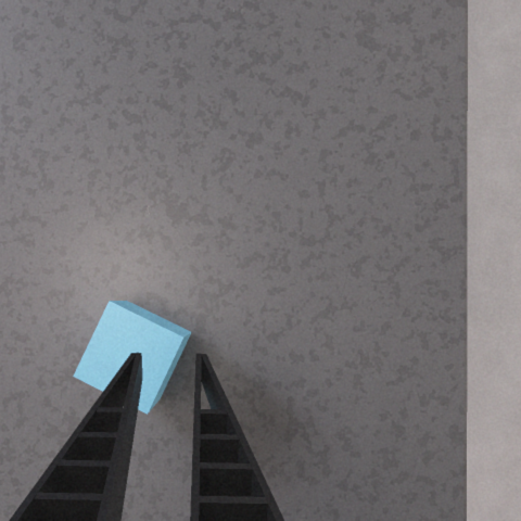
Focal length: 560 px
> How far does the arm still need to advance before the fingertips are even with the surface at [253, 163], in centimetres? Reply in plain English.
Along where the gripper points, the separation between its tips and the surface at [253, 163] is 9.5 cm.
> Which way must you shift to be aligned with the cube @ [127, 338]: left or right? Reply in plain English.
With respect to the fingers, the cube @ [127, 338] is located on the left.
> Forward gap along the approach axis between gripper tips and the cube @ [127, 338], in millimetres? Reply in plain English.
To be level with the cube @ [127, 338], the gripper must still advance 37 mm.
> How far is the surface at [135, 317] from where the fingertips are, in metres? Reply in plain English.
From the fingertips, the distance to the surface at [135, 317] comes to 0.043 m.
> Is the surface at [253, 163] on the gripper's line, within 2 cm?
Nope
